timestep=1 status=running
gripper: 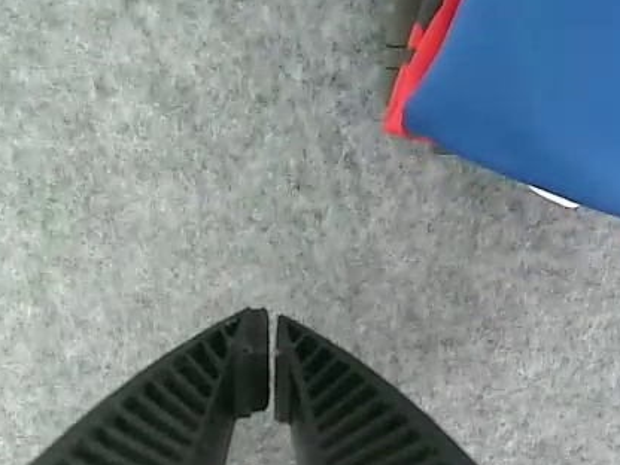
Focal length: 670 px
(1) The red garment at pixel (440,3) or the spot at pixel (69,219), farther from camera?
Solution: The spot at pixel (69,219)
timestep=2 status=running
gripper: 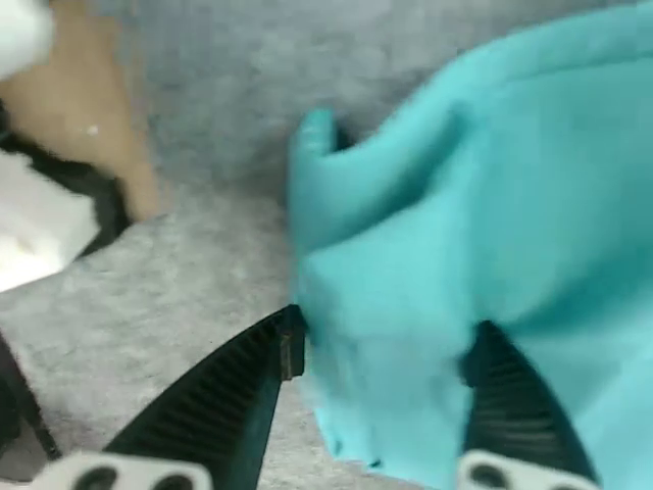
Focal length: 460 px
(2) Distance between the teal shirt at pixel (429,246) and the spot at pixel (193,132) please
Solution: 0.052 meters
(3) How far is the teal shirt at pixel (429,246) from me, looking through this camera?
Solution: 0.096 meters
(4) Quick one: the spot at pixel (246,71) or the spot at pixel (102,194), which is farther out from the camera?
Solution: The spot at pixel (102,194)
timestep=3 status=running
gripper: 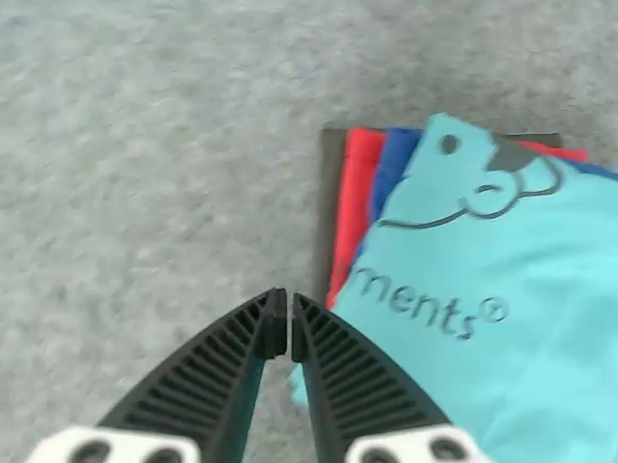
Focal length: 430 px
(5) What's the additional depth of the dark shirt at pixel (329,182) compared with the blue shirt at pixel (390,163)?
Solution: 0.045 meters
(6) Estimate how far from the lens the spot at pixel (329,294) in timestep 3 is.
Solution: 0.263 meters
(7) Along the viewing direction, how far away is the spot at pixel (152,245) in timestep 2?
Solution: 0.111 meters
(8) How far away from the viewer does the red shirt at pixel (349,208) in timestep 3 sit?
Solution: 0.255 meters
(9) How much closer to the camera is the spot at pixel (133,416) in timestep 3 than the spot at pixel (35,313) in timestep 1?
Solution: 0.166 meters
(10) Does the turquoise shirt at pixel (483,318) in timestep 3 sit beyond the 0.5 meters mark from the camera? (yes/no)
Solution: No
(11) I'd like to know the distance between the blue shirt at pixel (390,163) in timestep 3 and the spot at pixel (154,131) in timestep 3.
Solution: 0.153 meters
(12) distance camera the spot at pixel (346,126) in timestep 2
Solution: 0.085 meters
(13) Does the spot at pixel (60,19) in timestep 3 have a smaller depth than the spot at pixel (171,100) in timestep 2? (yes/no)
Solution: No
